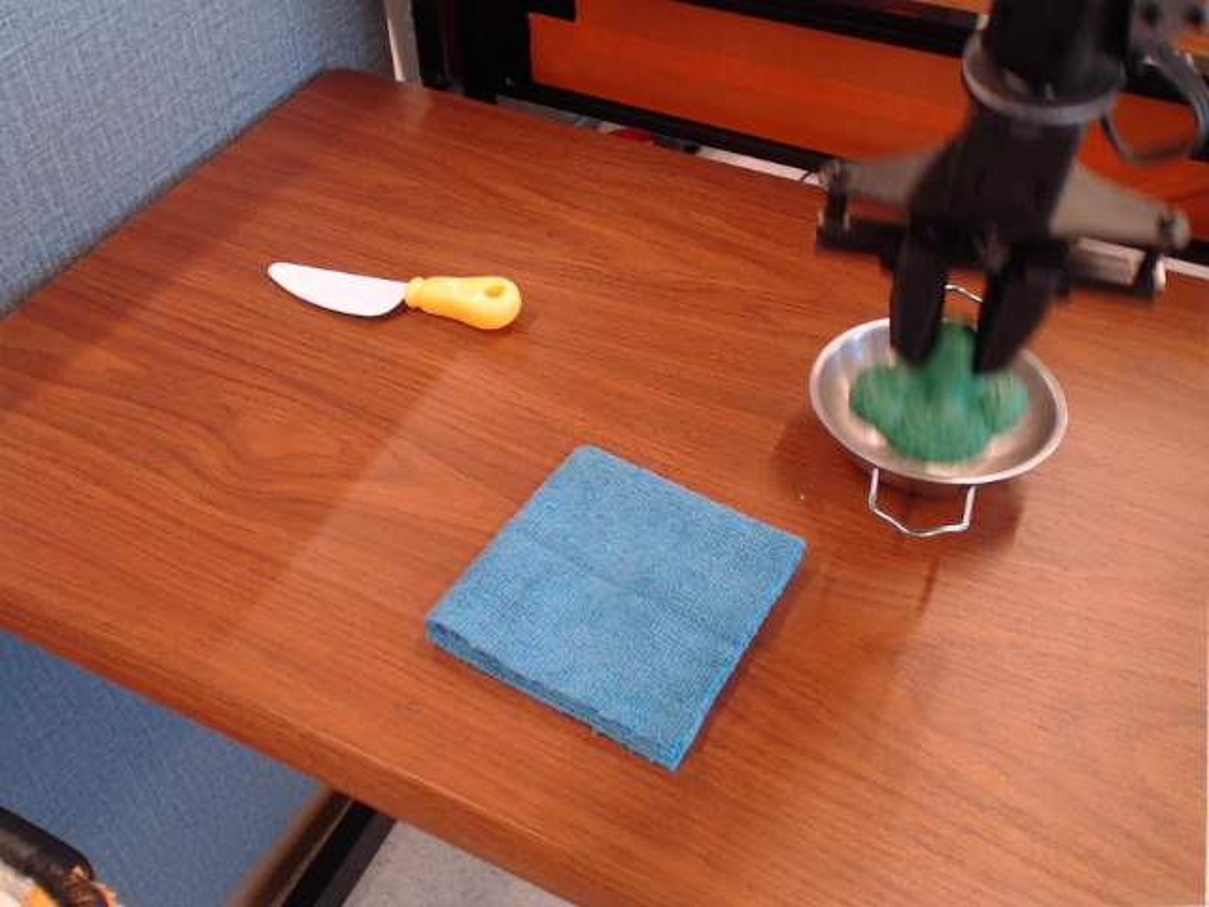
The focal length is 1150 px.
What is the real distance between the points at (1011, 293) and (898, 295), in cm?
3.3
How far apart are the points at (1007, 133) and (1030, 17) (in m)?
0.032
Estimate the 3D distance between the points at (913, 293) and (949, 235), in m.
0.020
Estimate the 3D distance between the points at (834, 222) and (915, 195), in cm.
2.8
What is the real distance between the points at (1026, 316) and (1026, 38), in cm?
9.0
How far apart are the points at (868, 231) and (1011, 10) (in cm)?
8.2
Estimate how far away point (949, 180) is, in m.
0.333
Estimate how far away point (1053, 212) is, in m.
0.316
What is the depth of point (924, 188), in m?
0.332
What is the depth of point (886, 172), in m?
0.336
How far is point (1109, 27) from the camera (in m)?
0.270
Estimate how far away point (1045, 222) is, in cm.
31.7
